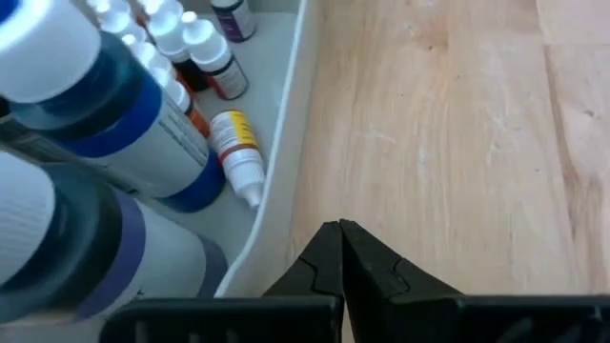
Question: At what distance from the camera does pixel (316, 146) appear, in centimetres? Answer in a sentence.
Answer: Relative to the camera, pixel (316, 146) sits at a depth of 15 centimetres.

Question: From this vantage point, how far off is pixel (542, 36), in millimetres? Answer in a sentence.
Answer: The distance between the lens and pixel (542, 36) is 162 millimetres.

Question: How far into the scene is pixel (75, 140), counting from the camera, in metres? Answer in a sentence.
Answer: Seen from the camera, pixel (75, 140) lies at a depth of 0.09 metres.

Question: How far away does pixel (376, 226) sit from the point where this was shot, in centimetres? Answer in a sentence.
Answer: The camera sees pixel (376, 226) at a depth of 13 centimetres.

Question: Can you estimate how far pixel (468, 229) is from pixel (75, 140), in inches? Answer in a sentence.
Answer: The real-world distance between pixel (75, 140) and pixel (468, 229) is approximately 6 inches.

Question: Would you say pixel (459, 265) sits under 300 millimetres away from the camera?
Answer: yes

